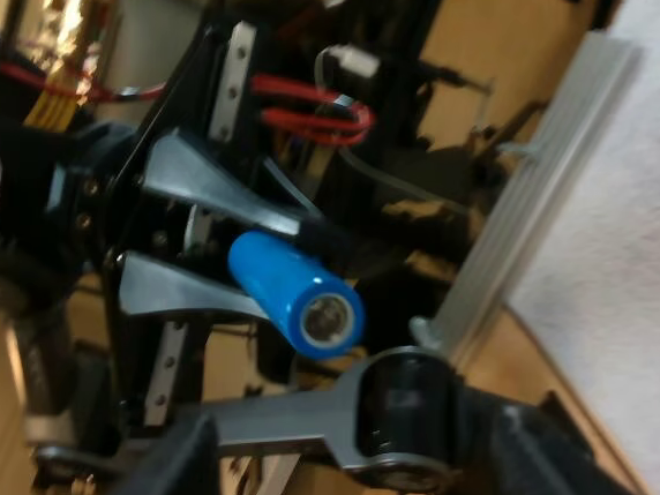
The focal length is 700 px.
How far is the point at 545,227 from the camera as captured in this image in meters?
0.66

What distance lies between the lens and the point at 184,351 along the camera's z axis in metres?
0.27

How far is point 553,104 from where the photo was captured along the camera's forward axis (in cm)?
69.9

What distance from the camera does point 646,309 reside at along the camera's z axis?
0.50m

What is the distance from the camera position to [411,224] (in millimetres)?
1930

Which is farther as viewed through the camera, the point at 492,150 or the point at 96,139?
the point at 492,150

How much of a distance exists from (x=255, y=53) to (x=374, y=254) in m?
1.72

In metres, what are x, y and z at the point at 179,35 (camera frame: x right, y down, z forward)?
(-0.275, -0.388, 1.291)

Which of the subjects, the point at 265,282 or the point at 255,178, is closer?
the point at 265,282

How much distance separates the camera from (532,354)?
0.61 meters

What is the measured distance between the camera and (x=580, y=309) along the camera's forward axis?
571mm

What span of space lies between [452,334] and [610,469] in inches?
10.91

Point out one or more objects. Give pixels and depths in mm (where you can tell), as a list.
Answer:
- blue cylinder (291, 289): 173 mm
- dark grey metal bracket (280, 421)

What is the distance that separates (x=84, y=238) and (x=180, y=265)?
0.04 m

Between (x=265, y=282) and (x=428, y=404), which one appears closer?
(x=265, y=282)

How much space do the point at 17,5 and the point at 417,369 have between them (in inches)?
146.48

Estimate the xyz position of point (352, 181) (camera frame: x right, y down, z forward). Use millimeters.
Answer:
(46, -133, 1422)

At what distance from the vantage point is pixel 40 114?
0.993 ft
